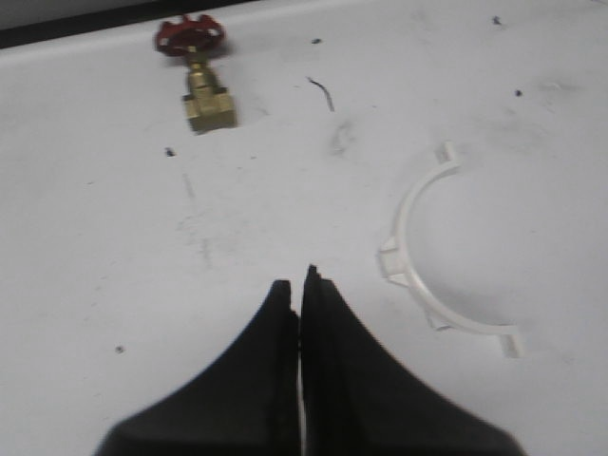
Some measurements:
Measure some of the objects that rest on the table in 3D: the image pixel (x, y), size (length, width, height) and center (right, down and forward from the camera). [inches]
white plastic semicircular bracket: [394, 256], [5.8, 2.9, 0.8], [3.5, 0.8, 12.5] in
brass valve: [209, 105], [2.8, 1.9, 1.9], [-2.9, -4.3, 13.1] in

